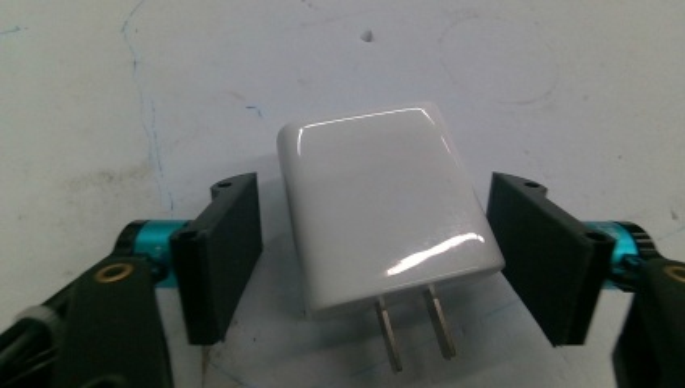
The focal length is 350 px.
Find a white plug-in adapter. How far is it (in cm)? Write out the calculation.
Pixel: (393, 233)
Edge pixels: (299, 256), (485, 221)
Span in pixels = √((485 − 299)² + (256 − 221)²) = 189 px
True span ≈ 4.2 cm
Distance = focal length × true span / span in pixels = 350 × 4.2 / 189 = 7.8 cm
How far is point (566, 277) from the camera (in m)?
0.066
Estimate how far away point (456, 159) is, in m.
0.090
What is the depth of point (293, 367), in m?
0.091
